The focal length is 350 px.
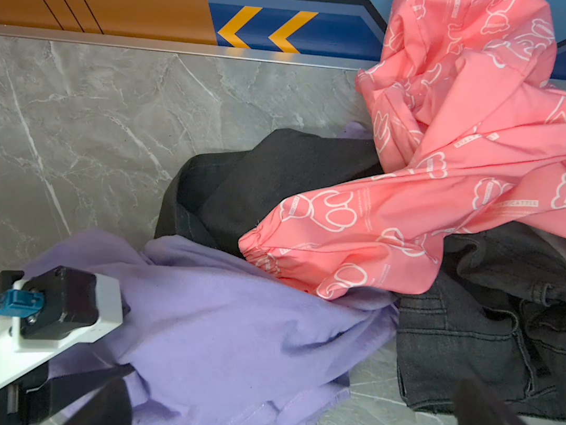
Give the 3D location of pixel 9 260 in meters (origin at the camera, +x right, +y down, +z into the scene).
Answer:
(-0.324, 0.052, 0.430)

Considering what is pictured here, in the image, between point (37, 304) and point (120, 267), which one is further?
point (120, 267)

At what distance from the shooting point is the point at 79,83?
0.532m

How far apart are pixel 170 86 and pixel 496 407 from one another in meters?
0.538

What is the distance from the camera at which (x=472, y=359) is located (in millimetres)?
290

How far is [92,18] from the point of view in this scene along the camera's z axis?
0.577 meters

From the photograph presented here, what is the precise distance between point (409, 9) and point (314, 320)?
33.1 cm

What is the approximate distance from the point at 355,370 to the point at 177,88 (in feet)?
1.399

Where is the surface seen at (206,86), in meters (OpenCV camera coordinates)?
(-0.114, -0.176, 0.520)

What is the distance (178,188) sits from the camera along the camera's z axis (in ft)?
1.279

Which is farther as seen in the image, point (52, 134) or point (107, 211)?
point (52, 134)

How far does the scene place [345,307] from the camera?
0.905ft

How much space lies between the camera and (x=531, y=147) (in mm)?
270

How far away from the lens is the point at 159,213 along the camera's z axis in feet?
1.383

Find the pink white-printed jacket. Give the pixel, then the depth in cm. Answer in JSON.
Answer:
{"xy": [481, 135], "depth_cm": 27.1}

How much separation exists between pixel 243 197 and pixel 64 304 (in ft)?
0.700

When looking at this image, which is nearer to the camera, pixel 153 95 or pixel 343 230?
pixel 343 230

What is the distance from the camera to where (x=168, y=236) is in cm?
37.7
